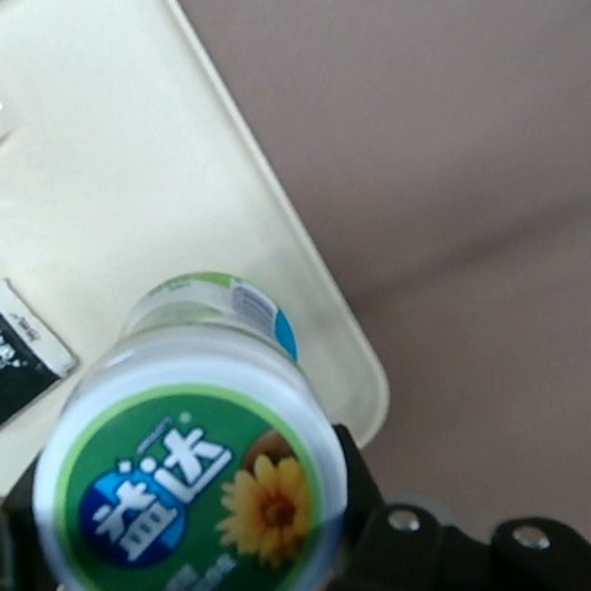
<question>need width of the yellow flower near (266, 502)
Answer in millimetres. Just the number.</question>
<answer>15</answer>
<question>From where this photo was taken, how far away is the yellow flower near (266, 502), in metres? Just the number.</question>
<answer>0.12</answer>
